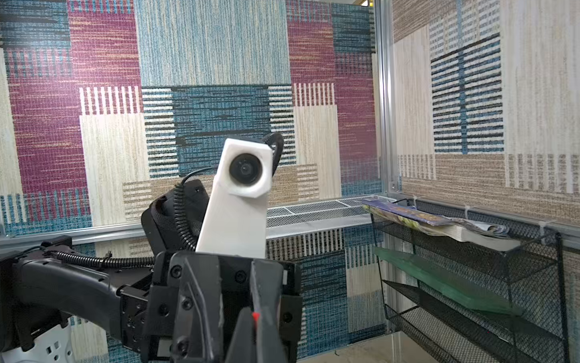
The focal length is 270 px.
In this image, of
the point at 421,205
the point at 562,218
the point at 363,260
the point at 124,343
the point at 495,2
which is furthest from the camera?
the point at 363,260

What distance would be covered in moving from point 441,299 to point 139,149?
2.801 feet

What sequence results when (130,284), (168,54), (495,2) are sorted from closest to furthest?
(130,284), (495,2), (168,54)

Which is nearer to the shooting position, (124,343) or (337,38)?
(124,343)

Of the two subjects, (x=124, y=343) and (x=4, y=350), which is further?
(x=4, y=350)

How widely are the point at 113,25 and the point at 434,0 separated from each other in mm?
756

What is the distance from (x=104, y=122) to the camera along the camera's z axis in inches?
23.22

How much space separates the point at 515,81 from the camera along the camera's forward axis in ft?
1.785

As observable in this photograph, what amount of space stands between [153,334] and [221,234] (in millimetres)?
71

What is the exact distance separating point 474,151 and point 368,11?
1.591 feet

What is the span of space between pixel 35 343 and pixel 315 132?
0.707m

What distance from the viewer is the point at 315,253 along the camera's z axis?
0.826 meters

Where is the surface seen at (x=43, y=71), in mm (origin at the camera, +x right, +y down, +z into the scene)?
(-554, -229, 537)

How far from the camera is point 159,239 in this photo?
259mm

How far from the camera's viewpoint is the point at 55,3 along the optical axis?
535 mm

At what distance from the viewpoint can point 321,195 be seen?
820 millimetres

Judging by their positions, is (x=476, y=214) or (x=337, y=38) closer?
(x=476, y=214)

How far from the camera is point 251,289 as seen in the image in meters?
0.163

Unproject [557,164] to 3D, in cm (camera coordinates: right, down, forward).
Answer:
(44.4, -2.8, 51.1)

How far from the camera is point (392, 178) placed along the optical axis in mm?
862

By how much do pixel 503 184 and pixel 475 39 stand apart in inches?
10.98

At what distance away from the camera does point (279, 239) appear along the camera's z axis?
0.784m

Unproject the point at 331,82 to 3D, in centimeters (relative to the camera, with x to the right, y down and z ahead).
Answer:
(11.6, -27.0, 80.3)
